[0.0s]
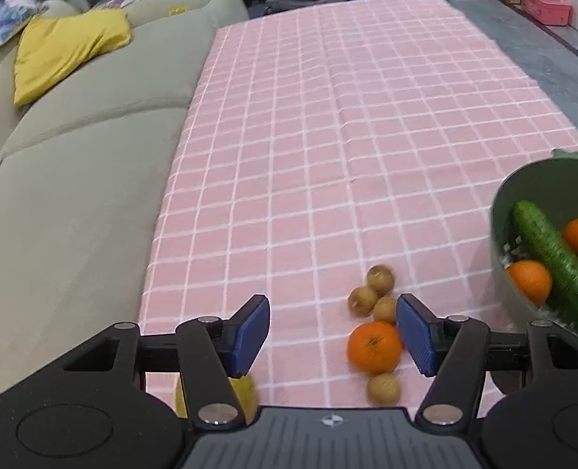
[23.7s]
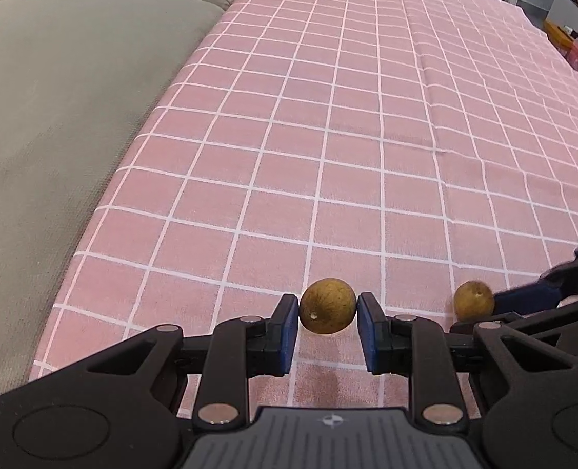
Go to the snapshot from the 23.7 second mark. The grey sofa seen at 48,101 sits 31.1 cm from the camera.
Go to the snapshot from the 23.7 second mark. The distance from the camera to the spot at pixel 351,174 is 28.2 cm.
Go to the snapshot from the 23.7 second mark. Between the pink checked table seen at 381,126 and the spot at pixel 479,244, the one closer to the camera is the spot at pixel 479,244.
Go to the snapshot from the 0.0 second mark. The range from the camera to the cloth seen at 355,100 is 54.9 cm.
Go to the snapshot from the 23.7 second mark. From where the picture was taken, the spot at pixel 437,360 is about 7.8 cm away.
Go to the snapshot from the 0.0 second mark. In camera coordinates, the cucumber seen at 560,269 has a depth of 26.5 cm.
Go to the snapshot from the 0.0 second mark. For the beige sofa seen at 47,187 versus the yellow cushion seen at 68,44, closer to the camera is the beige sofa.
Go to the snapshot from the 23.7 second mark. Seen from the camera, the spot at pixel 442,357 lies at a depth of 7.9 cm.
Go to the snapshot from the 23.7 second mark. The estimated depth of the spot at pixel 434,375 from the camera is 7.2 cm.
